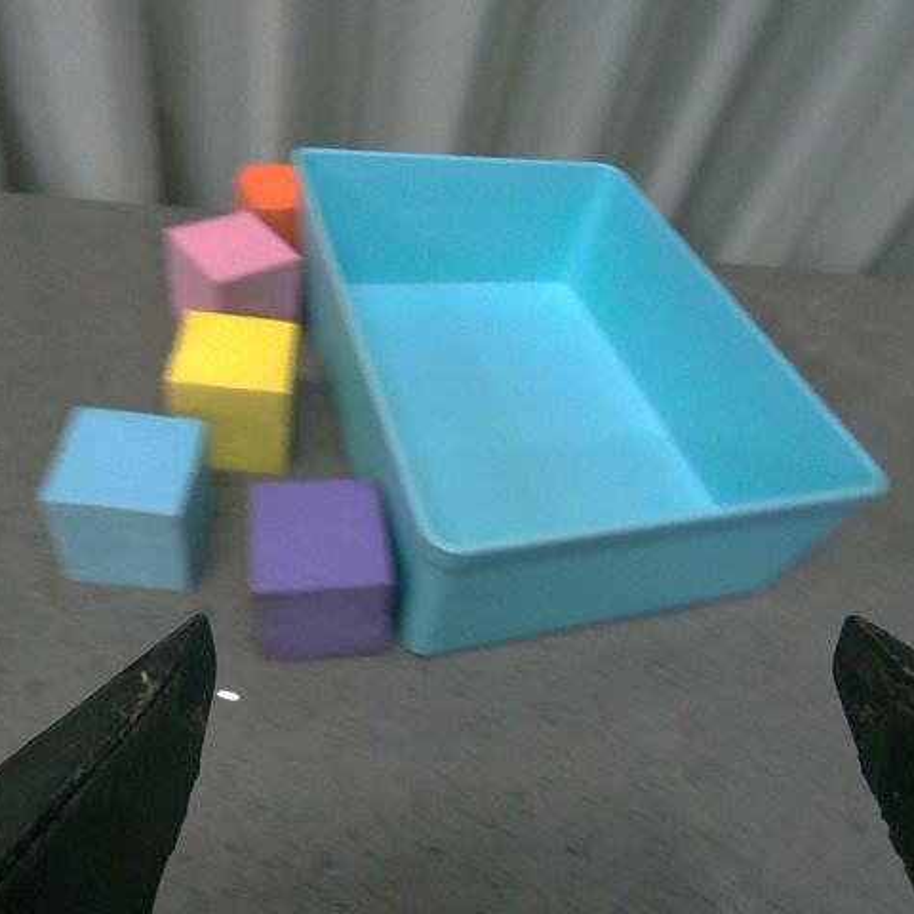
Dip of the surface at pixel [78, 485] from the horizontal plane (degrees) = 1
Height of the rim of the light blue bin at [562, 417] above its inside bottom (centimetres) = 9.7
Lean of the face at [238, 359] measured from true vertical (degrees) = 87
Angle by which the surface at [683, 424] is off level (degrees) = 87
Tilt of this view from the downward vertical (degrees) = 46
